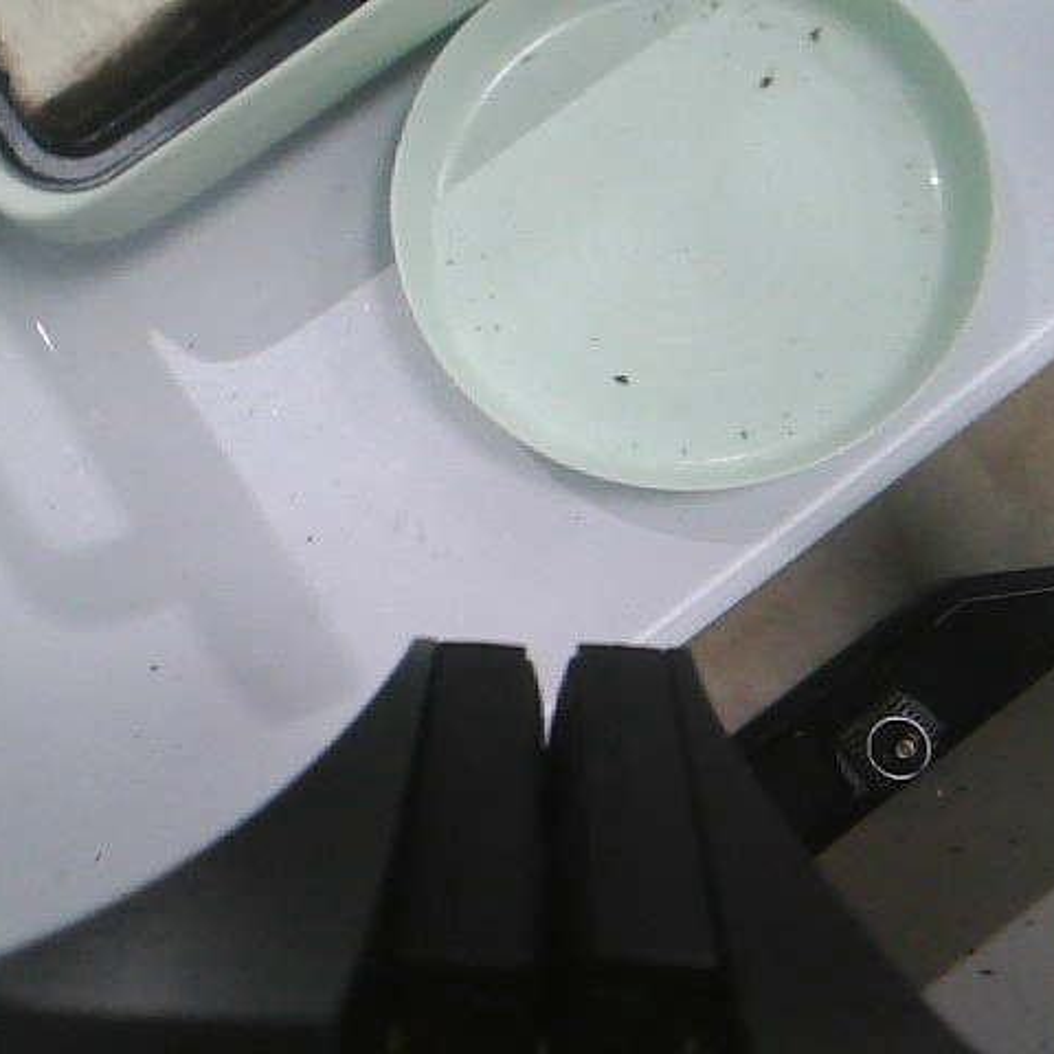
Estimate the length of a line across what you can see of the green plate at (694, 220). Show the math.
Physical size ≈ 18.1 cm
Edges: (396, 244), (987, 244)
Apparent size = 987 - 396 = 591 px
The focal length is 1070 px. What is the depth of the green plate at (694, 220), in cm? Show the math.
Depth = focal length × physical size / apparent size = 1070 × 18.1 / 591 = 32.8 cm
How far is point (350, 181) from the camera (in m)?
0.368
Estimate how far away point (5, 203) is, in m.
0.312
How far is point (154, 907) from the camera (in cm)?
6.9
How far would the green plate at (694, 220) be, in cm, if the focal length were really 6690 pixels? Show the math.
Depth = focal length × physical size / apparent size = 6690 × 18.1 / 591 = 204.9 cm
